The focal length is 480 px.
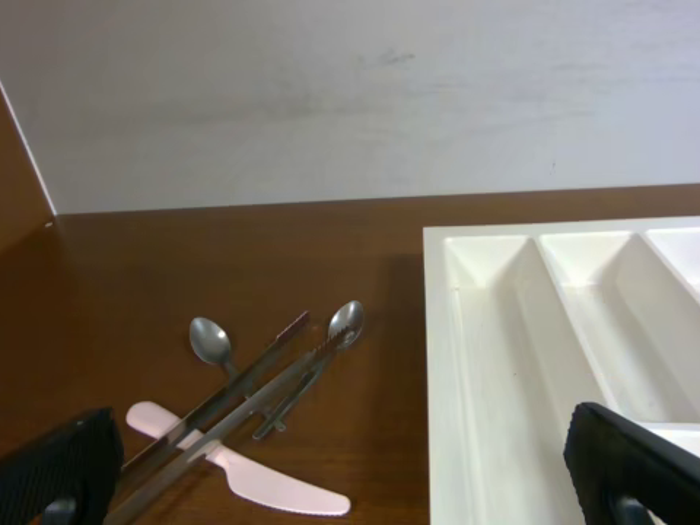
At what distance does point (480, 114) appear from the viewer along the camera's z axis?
1.791 ft

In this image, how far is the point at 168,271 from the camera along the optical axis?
506 mm

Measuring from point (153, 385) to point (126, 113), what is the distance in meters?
0.40

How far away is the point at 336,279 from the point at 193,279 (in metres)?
0.15

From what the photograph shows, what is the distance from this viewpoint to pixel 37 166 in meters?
0.65

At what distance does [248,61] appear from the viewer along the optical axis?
0.55 metres

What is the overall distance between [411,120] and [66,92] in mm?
438

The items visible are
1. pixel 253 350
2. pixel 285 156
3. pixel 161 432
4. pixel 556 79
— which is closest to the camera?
pixel 161 432

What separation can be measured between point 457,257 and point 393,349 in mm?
101

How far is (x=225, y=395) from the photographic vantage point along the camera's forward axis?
0.34 metres

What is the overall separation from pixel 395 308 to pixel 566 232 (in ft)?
0.51

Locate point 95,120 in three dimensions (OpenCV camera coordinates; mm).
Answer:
(-329, -184, 607)

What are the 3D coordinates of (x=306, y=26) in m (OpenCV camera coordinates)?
(-0.048, -0.261, 0.523)

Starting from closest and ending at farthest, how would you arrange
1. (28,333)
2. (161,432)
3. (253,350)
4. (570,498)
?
(570,498) < (161,432) < (253,350) < (28,333)

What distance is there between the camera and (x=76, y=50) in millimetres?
569

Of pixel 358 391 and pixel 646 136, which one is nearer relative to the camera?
pixel 358 391

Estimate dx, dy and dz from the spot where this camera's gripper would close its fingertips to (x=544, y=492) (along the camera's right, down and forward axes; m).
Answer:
(0.106, 0.090, 0.159)

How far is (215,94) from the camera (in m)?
0.57

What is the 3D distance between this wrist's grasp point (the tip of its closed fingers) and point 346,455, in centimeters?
20.8

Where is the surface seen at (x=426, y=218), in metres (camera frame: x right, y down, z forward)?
(0.088, -0.051, 0.550)

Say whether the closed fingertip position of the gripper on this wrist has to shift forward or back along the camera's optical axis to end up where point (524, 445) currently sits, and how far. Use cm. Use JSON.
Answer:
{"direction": "forward", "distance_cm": 18.5}

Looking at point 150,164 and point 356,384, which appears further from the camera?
point 150,164

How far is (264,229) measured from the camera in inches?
22.47

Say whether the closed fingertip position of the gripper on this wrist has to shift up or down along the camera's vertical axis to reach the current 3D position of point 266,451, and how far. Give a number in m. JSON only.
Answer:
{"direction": "down", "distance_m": 0.084}

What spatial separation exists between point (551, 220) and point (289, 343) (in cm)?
31.6

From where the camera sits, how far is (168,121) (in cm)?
59.4

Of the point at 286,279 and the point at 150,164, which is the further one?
the point at 150,164
